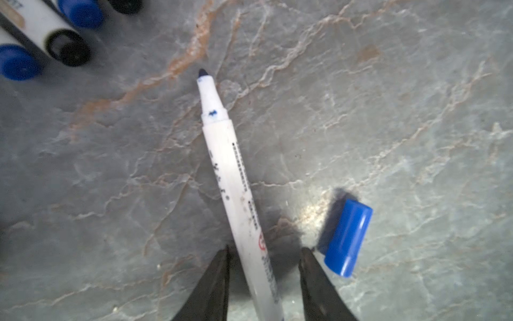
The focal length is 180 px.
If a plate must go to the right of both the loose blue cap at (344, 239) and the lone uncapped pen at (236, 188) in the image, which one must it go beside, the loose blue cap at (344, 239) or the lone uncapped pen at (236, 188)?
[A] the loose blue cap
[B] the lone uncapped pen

A

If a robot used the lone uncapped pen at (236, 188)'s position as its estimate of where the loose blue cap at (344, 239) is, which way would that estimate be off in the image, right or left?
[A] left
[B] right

A

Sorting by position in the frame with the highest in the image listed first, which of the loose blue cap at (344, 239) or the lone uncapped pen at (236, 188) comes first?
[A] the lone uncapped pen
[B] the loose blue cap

A

